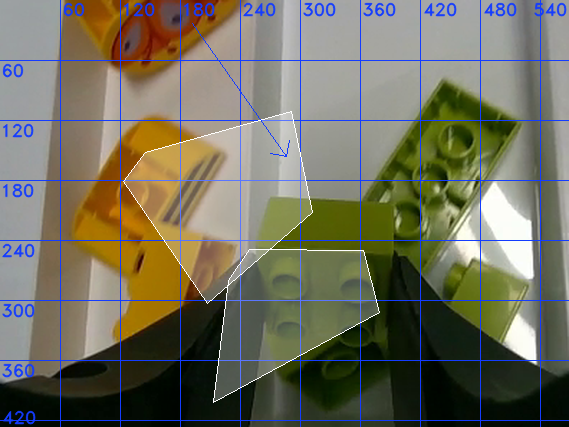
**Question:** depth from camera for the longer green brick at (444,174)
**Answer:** 18.7 centimeters

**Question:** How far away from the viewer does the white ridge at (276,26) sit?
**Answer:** 23.5 centimeters

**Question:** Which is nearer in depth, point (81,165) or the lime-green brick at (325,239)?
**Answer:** The lime-green brick at (325,239)

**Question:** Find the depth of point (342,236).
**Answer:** 13.3 centimeters

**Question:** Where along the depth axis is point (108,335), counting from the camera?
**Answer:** 23.4 centimeters

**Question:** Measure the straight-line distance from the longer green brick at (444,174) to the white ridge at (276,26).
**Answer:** 9.9 centimeters

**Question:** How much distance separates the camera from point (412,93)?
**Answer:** 21.4 centimeters

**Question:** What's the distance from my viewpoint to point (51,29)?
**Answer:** 26.9 centimeters

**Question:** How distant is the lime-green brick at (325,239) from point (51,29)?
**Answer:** 20.0 centimeters

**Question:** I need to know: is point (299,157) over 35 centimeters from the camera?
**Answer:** No

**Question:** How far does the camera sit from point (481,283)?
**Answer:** 16.7 centimeters

